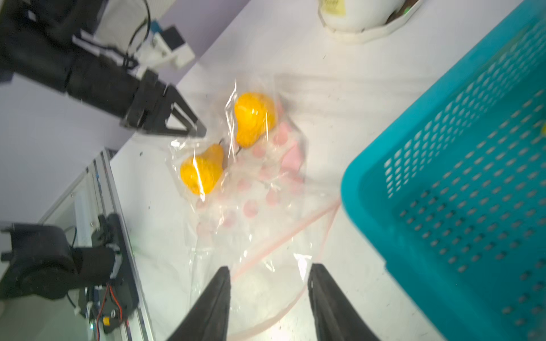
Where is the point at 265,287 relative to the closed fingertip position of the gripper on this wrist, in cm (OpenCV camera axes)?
(-0.7, 9.7, 15.5)

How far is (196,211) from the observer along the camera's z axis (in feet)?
1.101

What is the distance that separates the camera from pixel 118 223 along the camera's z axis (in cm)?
40.4

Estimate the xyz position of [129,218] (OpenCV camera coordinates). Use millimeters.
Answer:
(-293, 102, 400)

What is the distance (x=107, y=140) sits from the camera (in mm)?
532

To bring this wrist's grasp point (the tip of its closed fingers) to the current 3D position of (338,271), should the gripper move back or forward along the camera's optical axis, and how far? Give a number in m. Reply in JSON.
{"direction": "forward", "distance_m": 0.129}

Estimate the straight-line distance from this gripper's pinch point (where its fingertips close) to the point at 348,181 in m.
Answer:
0.092

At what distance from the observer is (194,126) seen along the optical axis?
296 millimetres

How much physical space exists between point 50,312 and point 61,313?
0.140 feet

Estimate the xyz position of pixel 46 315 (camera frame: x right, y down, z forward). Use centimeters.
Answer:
(-46.7, 29.1, 40.1)

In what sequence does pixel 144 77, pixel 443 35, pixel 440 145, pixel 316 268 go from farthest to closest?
pixel 443 35
pixel 144 77
pixel 440 145
pixel 316 268

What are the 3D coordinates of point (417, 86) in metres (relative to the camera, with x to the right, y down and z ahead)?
(0.197, -0.100, 0.255)

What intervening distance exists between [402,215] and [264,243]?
0.570 feet

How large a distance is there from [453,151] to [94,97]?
0.412 m

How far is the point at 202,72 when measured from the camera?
1.530 feet

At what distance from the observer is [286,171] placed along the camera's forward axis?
291mm

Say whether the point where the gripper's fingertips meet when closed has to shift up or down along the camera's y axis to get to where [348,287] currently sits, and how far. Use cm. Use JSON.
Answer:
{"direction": "down", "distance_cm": 7.6}

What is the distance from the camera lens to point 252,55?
1.348 ft

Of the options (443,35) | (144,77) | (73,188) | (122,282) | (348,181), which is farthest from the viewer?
(73,188)

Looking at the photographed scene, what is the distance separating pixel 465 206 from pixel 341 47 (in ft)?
0.897

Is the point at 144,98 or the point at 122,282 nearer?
the point at 144,98

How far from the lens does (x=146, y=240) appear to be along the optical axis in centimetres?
36.0

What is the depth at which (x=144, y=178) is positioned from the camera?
42.3cm

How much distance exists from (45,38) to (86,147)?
1.402 ft

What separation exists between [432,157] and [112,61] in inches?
15.02

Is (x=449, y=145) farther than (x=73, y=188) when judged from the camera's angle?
No
